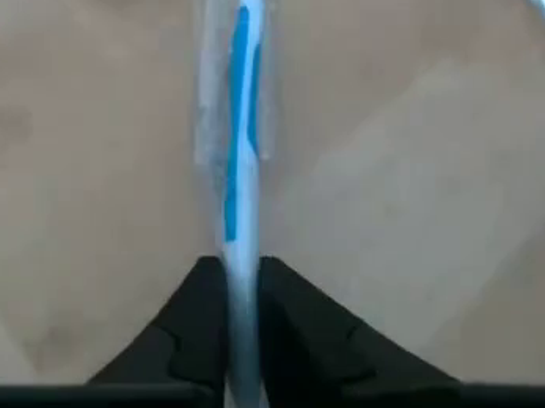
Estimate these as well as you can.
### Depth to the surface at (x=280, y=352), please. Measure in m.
Estimated at 0.083 m.

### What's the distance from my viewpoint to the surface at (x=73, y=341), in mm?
It's roughly 99 mm from the lens.

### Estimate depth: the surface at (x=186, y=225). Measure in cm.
That's 11.1 cm.

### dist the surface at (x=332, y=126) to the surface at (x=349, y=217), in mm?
~22 mm

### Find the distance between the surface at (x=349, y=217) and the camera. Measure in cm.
Estimated at 12.0 cm.

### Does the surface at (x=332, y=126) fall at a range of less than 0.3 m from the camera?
yes

